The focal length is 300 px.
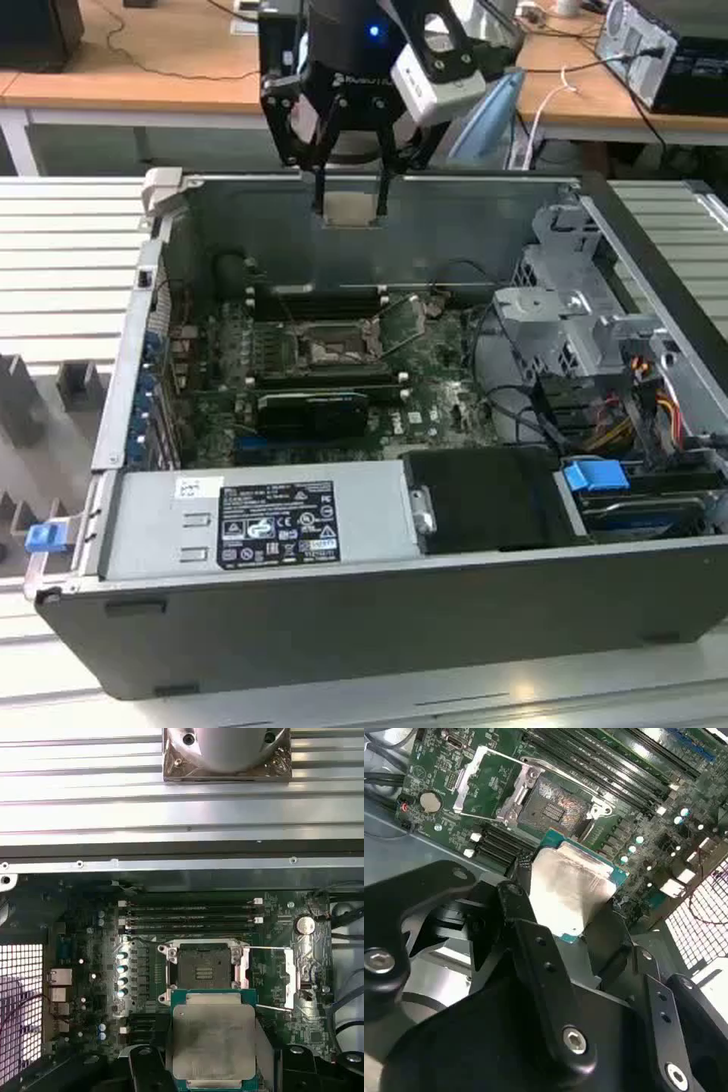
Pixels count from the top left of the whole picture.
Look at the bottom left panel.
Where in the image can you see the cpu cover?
[289,978]

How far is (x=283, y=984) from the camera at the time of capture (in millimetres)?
327

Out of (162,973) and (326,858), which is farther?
(162,973)

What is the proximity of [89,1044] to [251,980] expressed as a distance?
0.192 meters

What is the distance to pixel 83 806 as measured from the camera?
387 millimetres

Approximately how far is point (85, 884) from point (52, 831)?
0.441 feet

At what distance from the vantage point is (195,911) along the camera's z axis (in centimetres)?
33.8

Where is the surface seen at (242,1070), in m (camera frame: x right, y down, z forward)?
(0.031, 0.082, 0.150)

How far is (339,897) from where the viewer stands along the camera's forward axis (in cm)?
34.4

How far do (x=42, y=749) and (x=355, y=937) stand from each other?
45.2 cm

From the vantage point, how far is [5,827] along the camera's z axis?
38.7 centimetres

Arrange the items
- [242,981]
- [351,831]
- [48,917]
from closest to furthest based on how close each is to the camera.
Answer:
1. [48,917]
2. [242,981]
3. [351,831]

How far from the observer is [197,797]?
378 mm

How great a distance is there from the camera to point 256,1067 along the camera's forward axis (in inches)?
5.88

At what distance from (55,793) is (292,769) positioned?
0.989ft

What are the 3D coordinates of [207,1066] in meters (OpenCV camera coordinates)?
(0.013, 0.080, 0.151)

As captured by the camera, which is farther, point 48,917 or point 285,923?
point 285,923

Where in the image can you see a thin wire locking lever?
(271, 948)

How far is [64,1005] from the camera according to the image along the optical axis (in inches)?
12.79
